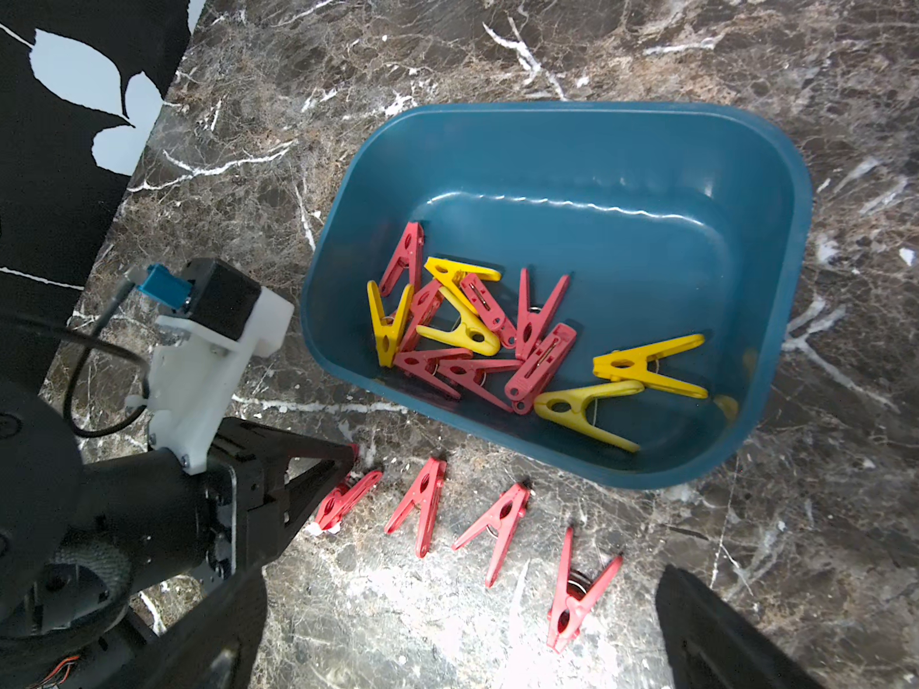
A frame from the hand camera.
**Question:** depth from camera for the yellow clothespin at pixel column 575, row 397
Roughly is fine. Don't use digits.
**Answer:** Twenty-two centimetres

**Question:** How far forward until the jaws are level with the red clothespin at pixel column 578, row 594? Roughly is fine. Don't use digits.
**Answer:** Seven centimetres

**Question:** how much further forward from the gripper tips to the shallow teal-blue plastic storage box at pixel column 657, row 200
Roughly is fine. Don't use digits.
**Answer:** Eighteen centimetres

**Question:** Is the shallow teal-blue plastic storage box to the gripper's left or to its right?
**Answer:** Right

